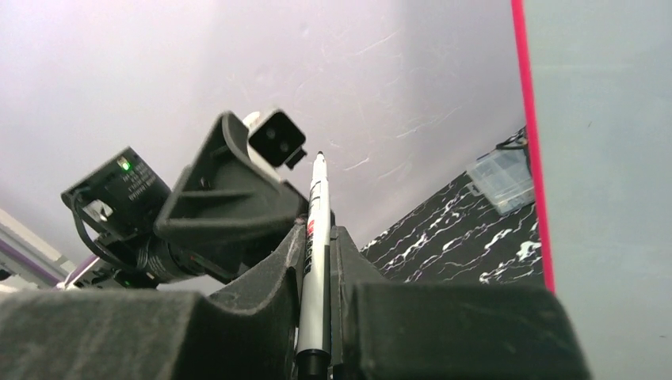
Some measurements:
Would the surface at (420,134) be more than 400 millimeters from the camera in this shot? Yes
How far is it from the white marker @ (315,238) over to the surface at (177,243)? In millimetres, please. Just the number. 100
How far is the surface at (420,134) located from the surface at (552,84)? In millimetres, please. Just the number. 580
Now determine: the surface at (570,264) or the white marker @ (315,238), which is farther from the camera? surface at (570,264)
